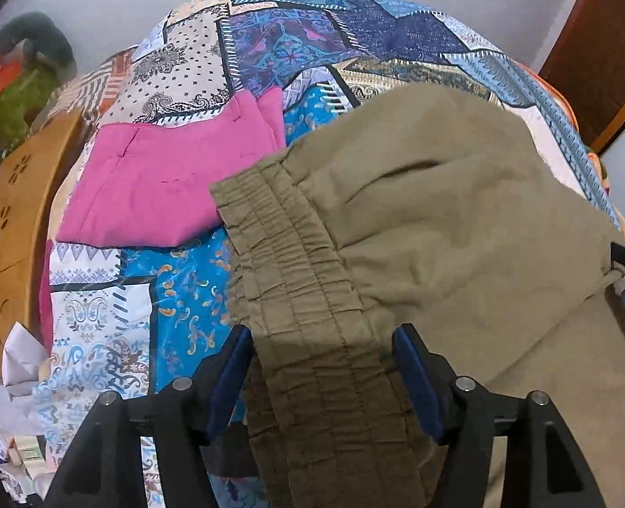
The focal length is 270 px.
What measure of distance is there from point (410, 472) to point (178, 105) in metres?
0.418

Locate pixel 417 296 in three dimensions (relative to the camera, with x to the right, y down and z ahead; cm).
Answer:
(4.5, 1.8, 11.0)

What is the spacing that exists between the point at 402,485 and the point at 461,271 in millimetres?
94

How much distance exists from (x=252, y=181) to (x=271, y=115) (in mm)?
109

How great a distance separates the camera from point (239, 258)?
0.452 ft

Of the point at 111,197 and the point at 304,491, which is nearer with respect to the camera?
the point at 304,491

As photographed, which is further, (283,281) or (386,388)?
(283,281)

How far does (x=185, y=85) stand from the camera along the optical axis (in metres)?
0.302

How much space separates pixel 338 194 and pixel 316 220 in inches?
0.70

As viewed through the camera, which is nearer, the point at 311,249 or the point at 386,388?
the point at 386,388

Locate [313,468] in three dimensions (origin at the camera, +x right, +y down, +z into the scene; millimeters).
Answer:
(0, 79, 78)

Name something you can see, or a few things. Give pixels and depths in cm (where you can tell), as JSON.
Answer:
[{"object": "wooden board", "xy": [10, 232]}, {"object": "folded pink garment", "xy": [157, 191], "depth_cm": 22.4}, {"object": "patterned bedspread", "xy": [276, 50], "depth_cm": 33.2}]

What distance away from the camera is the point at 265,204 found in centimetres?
15.0

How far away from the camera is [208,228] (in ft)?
0.698

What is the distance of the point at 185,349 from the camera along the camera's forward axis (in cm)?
16.8

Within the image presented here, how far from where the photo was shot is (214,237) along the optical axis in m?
0.213

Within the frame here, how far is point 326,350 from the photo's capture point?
103mm

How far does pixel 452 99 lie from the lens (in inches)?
6.47
